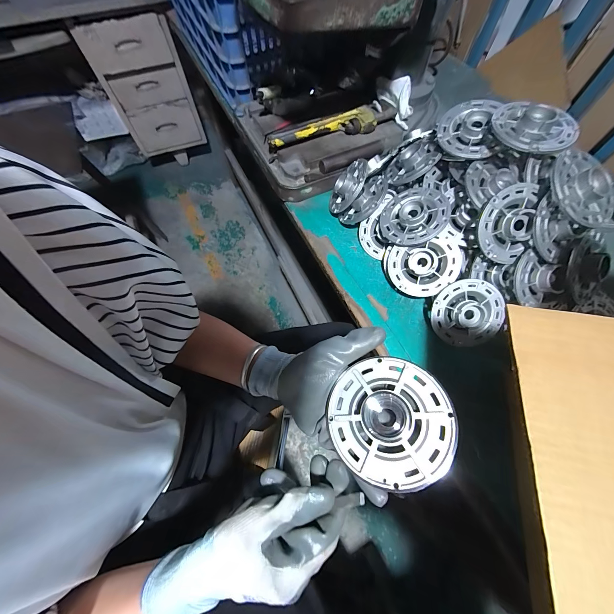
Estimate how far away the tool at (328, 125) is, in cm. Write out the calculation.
Opposite edges: (268, 139), (376, 117)
Actual size across the view ≈ 23.8 cm
Size in pixels = √((376 − 268)² + (139 − 117)²) = 110 px
Focal length ≈ 270 px
Distance from the camera = focal length × actual size / size in pixels = 270 × 23.8 / 110 = 58.4 cm
